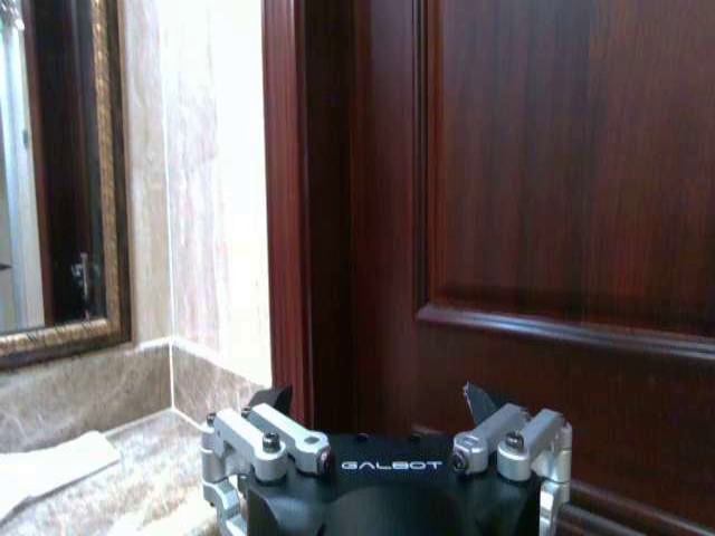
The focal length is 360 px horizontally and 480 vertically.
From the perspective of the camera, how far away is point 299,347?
1.793 feet

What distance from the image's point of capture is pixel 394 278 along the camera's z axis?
56.3cm

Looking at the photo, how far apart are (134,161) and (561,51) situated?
2.567 ft

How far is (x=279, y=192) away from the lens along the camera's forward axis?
545 millimetres

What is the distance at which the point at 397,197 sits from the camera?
554mm

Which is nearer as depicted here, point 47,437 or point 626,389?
point 626,389

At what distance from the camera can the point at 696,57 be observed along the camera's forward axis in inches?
13.60

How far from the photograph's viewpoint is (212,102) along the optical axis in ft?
2.28

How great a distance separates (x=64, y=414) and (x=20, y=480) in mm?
109

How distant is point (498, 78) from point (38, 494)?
2.613 feet

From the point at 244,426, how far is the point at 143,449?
26.22 inches

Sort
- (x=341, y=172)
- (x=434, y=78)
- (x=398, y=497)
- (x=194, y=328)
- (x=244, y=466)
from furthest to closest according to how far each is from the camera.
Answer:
(x=194, y=328)
(x=341, y=172)
(x=434, y=78)
(x=244, y=466)
(x=398, y=497)

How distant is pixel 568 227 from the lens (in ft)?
1.37

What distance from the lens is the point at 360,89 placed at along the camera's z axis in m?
0.59

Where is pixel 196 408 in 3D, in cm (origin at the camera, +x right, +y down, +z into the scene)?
(-34.1, 21.1, 74.1)

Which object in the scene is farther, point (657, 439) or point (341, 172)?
point (341, 172)

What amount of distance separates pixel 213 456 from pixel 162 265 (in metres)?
0.77

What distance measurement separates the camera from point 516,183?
0.45 metres

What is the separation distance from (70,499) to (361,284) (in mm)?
503

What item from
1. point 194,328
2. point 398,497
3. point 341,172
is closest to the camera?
point 398,497

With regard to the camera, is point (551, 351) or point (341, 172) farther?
point (341, 172)

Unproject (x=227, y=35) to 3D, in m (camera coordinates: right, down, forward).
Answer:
(-0.246, -0.324, 0.659)

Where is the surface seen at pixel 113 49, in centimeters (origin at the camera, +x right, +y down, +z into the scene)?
(-48.3, -32.3, 69.9)
